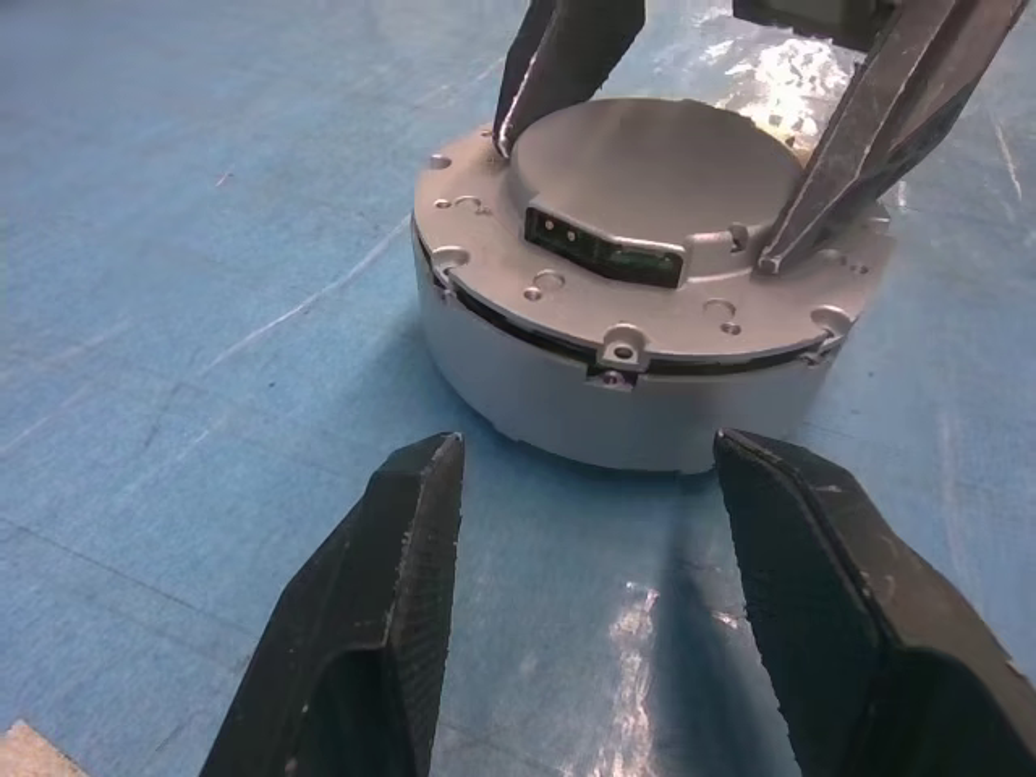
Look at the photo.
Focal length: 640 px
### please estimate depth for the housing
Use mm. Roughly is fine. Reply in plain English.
Approximately 101 mm.

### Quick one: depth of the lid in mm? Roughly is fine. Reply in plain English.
It's roughly 117 mm from the lens.

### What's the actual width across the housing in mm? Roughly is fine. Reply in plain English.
Something like 88 mm.

